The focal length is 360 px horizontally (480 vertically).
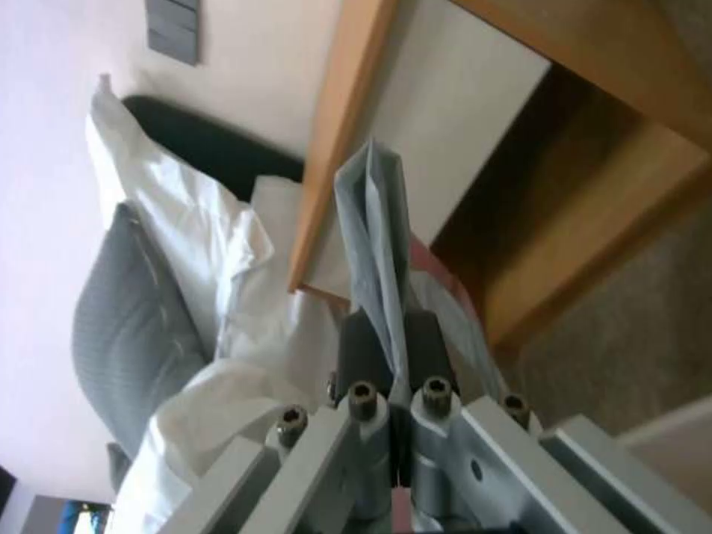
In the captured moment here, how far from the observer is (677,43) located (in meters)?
0.487

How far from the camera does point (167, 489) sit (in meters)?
0.360

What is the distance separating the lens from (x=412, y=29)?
311mm

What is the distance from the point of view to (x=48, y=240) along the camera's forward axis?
1.045m

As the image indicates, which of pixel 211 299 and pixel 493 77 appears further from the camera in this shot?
pixel 211 299

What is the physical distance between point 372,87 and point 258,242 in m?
0.383

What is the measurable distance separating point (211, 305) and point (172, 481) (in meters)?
0.387

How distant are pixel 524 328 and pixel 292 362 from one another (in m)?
0.404

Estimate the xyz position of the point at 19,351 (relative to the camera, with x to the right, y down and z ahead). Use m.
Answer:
(-1.385, 0.262, 1.472)

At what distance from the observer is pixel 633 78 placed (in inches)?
13.85

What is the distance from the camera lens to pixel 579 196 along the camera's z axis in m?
0.534

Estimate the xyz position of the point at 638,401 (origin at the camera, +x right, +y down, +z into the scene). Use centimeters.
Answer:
(36.7, 13.1, 46.5)

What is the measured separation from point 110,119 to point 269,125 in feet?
0.980

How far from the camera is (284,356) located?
58.7 centimetres

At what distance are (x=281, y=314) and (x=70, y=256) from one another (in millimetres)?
884

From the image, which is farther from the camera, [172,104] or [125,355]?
[172,104]

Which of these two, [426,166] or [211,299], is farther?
[211,299]

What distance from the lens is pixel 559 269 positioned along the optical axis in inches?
21.53

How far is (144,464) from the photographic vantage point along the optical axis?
372 millimetres

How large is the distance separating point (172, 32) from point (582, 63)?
2.170 ft

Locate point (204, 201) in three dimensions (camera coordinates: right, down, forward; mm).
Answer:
(-301, -98, 717)

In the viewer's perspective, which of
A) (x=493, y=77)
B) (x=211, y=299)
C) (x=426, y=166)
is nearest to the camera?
(x=493, y=77)

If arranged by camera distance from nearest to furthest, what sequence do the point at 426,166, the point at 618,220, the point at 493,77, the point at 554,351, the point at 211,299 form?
the point at 493,77 → the point at 426,166 → the point at 618,220 → the point at 554,351 → the point at 211,299
